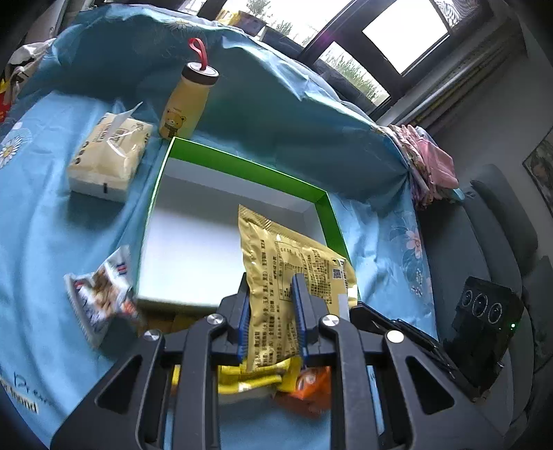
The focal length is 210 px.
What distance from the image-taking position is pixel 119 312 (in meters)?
0.129

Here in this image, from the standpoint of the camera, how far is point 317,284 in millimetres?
134

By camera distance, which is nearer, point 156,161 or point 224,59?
point 156,161

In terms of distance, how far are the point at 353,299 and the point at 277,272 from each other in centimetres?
8.2

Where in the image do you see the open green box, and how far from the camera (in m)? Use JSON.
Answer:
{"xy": [242, 166], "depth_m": 0.294}

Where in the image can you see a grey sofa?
(490, 242)

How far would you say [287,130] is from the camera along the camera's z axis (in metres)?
0.461

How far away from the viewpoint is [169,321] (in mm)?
166

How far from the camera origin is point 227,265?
0.869 feet

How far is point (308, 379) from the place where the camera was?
0.670 ft

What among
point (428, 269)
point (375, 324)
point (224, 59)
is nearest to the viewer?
point (375, 324)

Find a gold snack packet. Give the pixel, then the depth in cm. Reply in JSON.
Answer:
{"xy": [293, 270], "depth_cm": 12.3}

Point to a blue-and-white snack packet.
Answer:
(100, 294)

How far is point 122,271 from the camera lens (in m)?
0.152

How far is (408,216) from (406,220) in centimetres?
1.8

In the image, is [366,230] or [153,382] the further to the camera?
[366,230]

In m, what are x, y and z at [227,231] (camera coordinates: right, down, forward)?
(-0.072, 0.007, 0.294)

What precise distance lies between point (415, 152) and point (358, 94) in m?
0.784

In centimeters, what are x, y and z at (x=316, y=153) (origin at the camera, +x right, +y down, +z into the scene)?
(9.9, -18.4, 51.0)

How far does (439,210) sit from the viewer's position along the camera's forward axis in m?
0.743

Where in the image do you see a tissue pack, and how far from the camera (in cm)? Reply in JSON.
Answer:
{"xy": [107, 156], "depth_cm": 17.3}

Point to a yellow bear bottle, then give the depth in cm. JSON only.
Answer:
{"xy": [187, 104], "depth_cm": 27.5}

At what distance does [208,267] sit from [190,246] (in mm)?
35
